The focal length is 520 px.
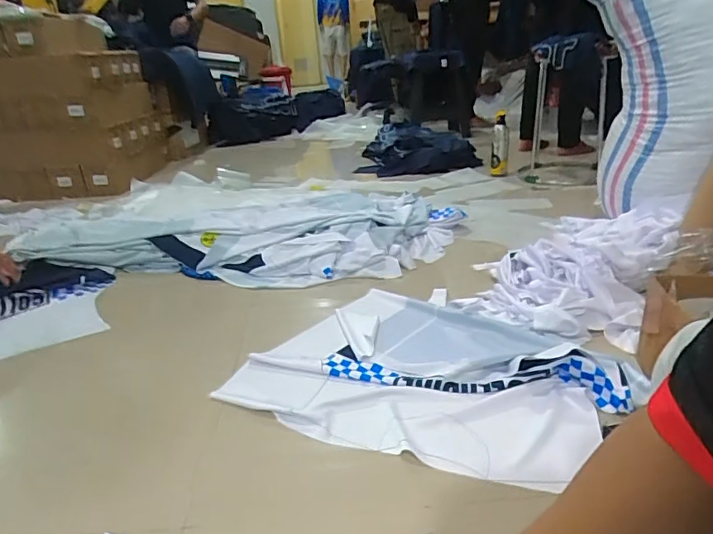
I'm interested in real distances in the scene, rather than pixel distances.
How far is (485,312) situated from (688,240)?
0.406 metres

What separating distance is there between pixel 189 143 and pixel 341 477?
209.4 cm

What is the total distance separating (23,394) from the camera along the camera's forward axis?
35.74 inches

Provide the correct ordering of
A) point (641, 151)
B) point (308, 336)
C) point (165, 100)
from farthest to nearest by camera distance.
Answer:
point (165, 100)
point (641, 151)
point (308, 336)

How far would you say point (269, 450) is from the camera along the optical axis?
734 millimetres

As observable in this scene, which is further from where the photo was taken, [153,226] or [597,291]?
[153,226]

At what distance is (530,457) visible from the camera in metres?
0.701

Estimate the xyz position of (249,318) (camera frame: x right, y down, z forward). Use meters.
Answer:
(-0.232, 0.112, 1.131)

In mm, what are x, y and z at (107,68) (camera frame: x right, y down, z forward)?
(-841, -671, 1763)

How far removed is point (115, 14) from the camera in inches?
74.20

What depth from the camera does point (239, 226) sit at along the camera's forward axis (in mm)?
1372

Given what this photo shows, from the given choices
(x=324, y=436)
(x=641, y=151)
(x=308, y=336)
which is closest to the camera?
(x=324, y=436)

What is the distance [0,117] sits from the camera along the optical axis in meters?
1.575

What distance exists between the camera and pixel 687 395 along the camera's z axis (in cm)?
34.1

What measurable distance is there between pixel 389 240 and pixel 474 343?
16.98 inches

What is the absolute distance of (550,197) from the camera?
73.46 inches

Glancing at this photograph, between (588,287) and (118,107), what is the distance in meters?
1.656

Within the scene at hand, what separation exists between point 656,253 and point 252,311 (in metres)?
0.851

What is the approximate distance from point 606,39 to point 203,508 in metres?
2.440

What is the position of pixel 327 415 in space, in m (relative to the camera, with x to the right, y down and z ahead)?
(-0.044, 0.223, 0.787)

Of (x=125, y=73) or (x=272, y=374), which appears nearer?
(x=272, y=374)

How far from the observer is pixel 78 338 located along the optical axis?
3.423 feet
